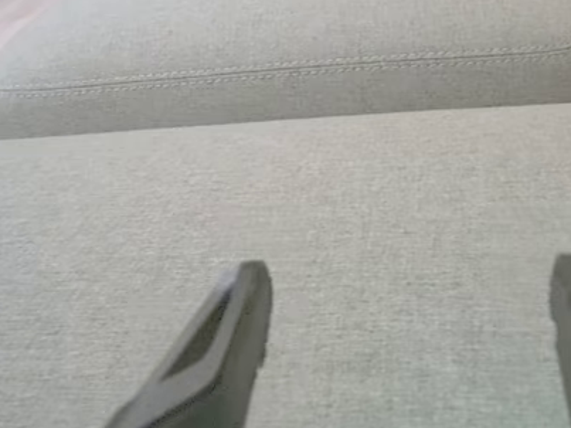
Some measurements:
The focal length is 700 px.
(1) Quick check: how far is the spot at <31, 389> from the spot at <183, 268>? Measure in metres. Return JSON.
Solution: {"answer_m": 0.060}
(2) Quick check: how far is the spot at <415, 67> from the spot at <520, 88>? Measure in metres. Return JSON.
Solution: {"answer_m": 0.076}
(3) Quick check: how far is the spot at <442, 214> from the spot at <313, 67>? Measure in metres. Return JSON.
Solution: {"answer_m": 0.290}
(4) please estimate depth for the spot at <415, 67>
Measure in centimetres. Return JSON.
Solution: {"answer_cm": 49.4}
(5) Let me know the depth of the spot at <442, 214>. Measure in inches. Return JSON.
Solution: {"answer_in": 9.6}
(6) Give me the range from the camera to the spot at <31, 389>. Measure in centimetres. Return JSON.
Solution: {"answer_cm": 21.1}
